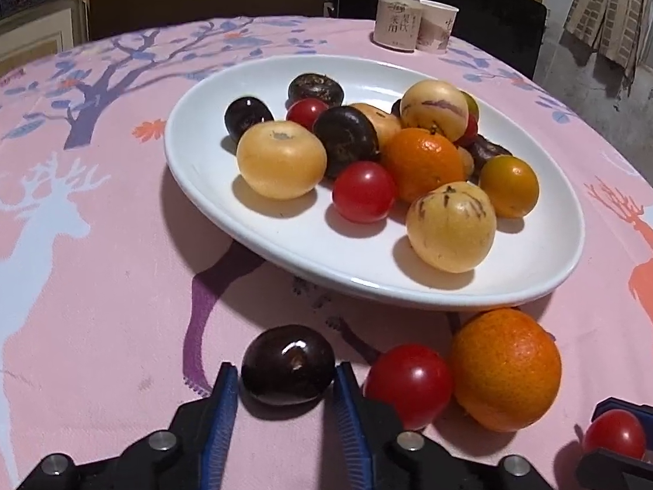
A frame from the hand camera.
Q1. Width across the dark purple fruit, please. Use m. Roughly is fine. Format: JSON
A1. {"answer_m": 0.03}

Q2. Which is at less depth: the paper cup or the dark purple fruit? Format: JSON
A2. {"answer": "dark purple fruit"}

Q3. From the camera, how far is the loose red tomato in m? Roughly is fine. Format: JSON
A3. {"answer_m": 0.10}

